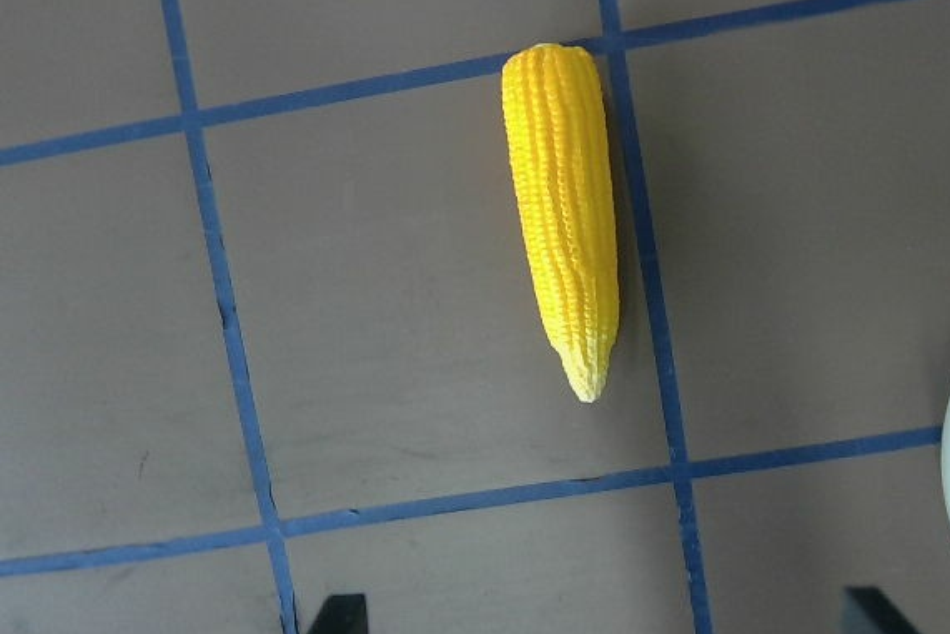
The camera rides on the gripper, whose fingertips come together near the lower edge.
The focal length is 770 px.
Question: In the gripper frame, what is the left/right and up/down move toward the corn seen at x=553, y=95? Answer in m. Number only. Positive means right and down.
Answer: (-0.005, -0.149)

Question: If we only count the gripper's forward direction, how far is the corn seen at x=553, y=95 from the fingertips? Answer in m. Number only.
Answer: 0.231

